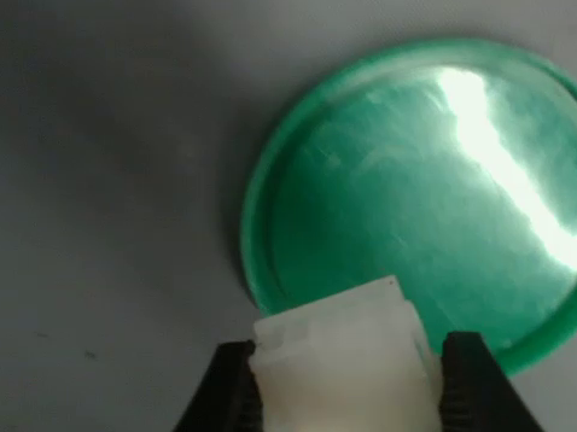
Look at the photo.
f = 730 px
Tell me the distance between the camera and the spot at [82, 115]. 16.6 cm
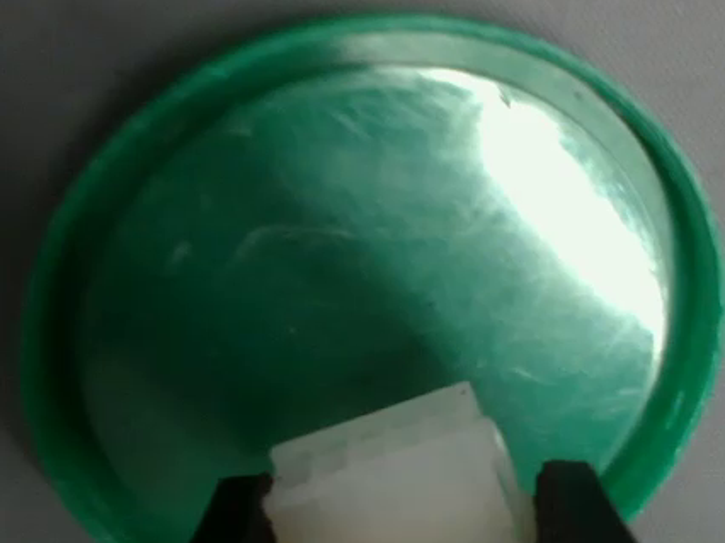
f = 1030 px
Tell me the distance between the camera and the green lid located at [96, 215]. 13.4 cm
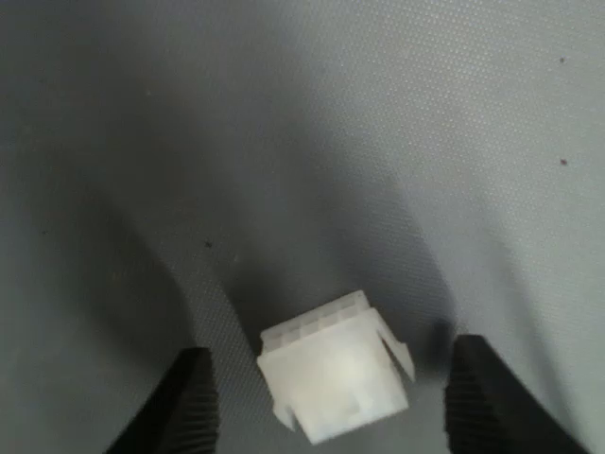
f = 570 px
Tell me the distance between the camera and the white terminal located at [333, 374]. 11.3 cm
